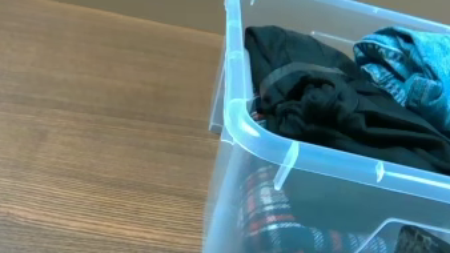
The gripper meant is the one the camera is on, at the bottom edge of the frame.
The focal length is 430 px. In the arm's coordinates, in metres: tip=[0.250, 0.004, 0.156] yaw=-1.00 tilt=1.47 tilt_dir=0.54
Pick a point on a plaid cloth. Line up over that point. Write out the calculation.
Plaid cloth: pixel (300, 252)
Where the gripper would land: below the image
Offset right in the image ~ 0.091 m
Offset up in the image ~ 0.097 m
Image right, in the arm's axes = (cos(yaw), sin(yaw)) = (cos(-1.00), sin(-1.00)) = (0.540, -0.841)
Image up, in the arm's axes = (-sin(yaw), cos(yaw)) = (0.841, 0.540)
Move = offset right * image right + offset up * image up = 0.091 * (0.540, -0.841) + 0.097 * (0.841, 0.540) = (0.131, -0.024) m
New position = tip + move = (0.250, 0.004) + (0.131, -0.024) = (0.381, -0.020) m
Length of the move = sqrt(0.131**2 + (-0.024)**2) = 0.133 m
Lined up to begin with (within 0.02 m)? 0.133 >= 0.02, so no
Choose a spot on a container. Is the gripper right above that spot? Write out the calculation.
Container: pixel (312, 205)
Where the gripper would land: below the image
Offset right in the image ~ 0.082 m
Offset up in the image ~ 0.095 m
Image right, in the arm's axes = (cos(yaw), sin(yaw)) = (cos(-1.00), sin(-1.00)) = (0.540, -0.841)
Image up, in the arm's axes = (-sin(yaw), cos(yaw)) = (0.841, 0.540)
Move = offset right * image right + offset up * image up = 0.082 * (0.540, -0.841) + 0.095 * (0.841, 0.540) = (0.124, -0.018) m
New position = tip + move = (0.250, 0.004) + (0.124, -0.018) = (0.374, -0.014) m
Length of the move = sqrt(0.124**2 + (-0.018)**2) = 0.125 m
Lined up (within 0.02 m)? 0.125 >= 0.02, so no
